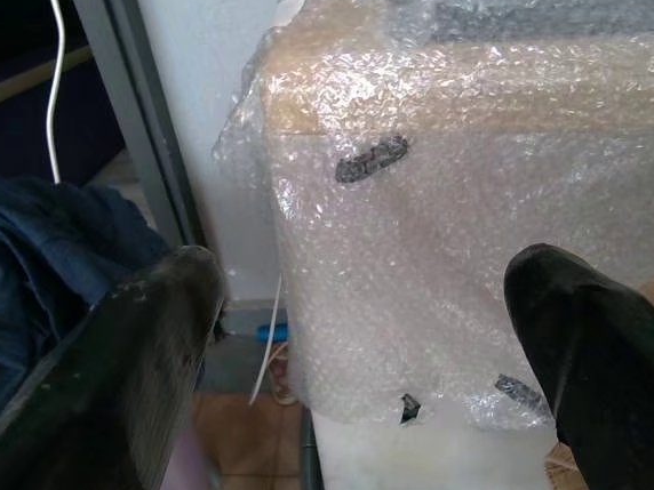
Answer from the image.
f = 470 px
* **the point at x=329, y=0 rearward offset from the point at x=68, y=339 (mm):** 256
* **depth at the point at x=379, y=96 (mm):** 306
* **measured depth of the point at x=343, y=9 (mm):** 314
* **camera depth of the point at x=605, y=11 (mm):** 280
